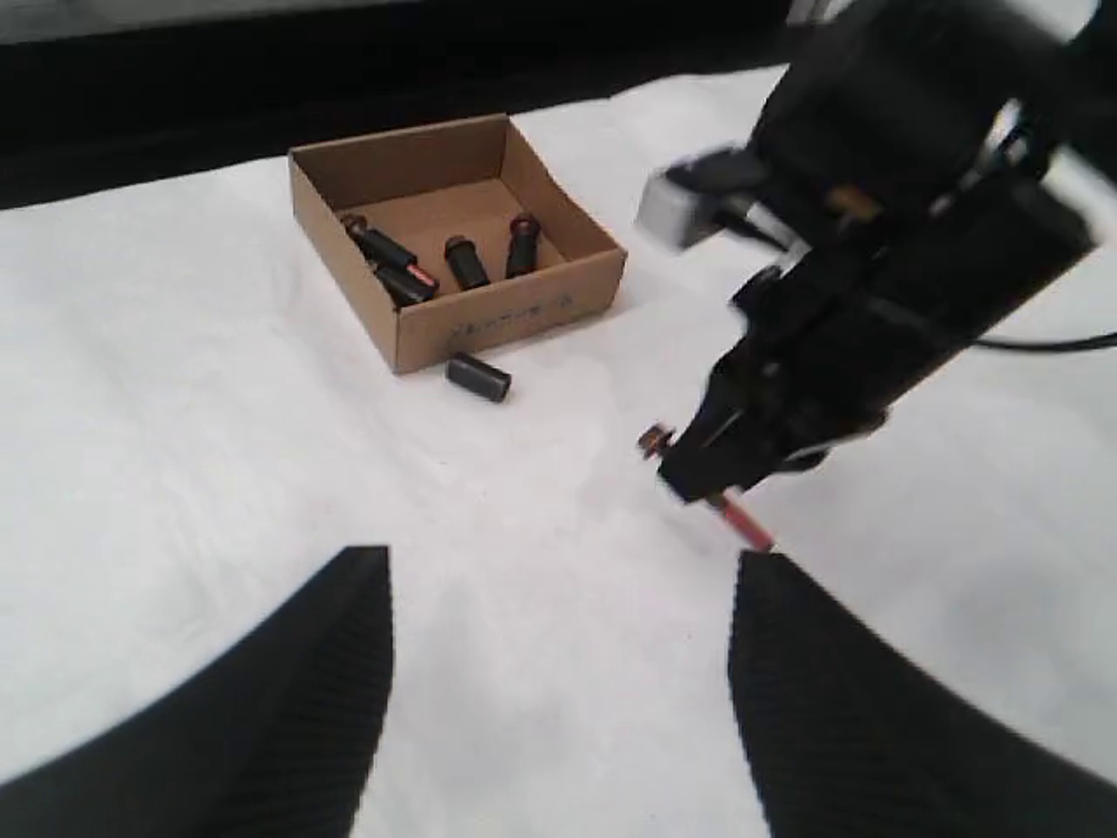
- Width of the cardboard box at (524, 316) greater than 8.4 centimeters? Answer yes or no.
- yes
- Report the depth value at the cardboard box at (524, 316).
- roughly 49.9 centimeters
